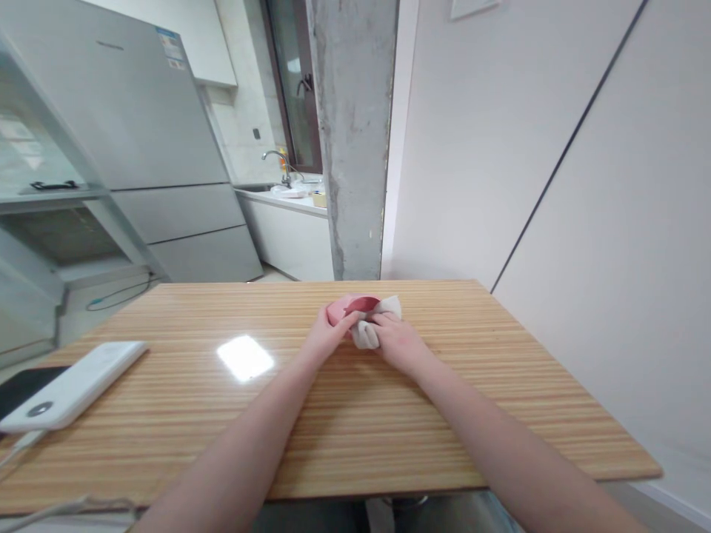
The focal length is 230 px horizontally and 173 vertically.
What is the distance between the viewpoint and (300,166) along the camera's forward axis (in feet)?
6.513

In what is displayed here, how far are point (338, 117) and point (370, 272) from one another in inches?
24.61

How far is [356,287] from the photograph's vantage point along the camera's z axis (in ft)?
1.993

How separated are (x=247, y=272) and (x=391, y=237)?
1.308 meters

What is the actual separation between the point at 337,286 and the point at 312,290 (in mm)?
68

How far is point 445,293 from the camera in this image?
0.549 meters

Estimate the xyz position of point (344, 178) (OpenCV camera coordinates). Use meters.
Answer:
(-0.034, -0.366, 0.719)

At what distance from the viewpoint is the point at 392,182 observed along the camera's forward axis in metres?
0.632

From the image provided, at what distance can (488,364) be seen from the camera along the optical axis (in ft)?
1.224

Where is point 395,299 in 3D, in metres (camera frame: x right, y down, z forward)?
(0.073, 0.080, 0.411)

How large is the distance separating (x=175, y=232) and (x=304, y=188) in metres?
0.777

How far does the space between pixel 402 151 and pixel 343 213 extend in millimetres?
317

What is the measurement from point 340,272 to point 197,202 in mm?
967

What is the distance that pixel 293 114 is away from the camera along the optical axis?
1.701 meters

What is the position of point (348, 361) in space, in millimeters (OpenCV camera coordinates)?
(-10, 212, 392)

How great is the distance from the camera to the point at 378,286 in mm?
610

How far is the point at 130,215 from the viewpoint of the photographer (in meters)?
1.183

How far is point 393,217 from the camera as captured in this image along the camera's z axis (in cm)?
72.7
